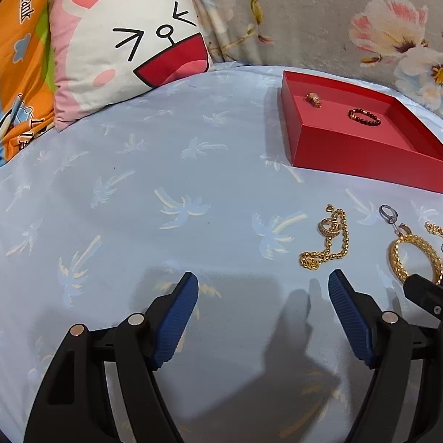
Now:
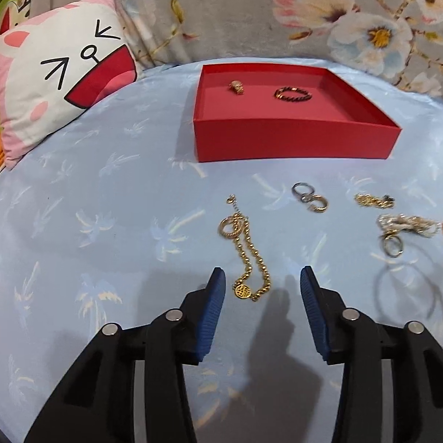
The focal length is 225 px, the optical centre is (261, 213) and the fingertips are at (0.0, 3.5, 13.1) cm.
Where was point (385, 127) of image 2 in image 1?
out of view
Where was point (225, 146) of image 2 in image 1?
[323, 156]
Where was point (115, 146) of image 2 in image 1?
[195, 131]
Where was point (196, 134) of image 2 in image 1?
[298, 137]
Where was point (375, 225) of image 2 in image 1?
[441, 251]
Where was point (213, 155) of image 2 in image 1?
[308, 161]
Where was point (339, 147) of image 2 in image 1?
[409, 176]
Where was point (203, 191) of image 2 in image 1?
[301, 195]
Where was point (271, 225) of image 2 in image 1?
[365, 239]
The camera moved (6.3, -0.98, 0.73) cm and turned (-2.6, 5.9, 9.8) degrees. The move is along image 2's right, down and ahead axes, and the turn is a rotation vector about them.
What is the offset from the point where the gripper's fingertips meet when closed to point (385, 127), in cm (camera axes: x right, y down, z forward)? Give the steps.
Match in image 1: out of view, so can't triangulate
Depth by eye: about 21.8 cm
Right of the camera: about 14.2 cm
Down from the camera: about -9.9 cm
Offset = (right, down, depth) - fingertips = (14.2, -9.9, 21.8) - (0.0, 3.5, 13.1) = (14.2, -13.4, 8.7) cm
Would the fingertips close on that exact spot? no
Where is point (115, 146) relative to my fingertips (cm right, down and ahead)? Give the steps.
Match in image 1: (195, 131)
Lens distortion: too large to triangulate
Depth by eye: about 23.5 cm
Right of the camera: about -18.8 cm
Down from the camera: about -8.6 cm
Offset = (right, down, depth) - fingertips = (-18.8, -8.6, 23.5) - (0.0, 3.5, 13.1) = (-18.8, -12.1, 10.4) cm
Would the fingertips close on that exact spot? no
